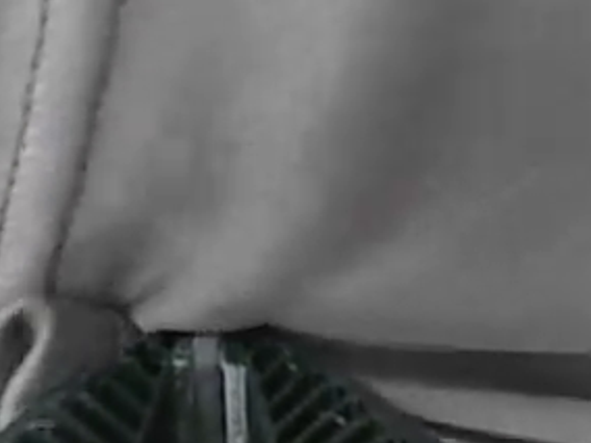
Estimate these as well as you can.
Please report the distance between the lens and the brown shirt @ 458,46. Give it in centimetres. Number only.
9.9
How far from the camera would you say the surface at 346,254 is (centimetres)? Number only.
11.2
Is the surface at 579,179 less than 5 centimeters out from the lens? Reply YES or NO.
NO.
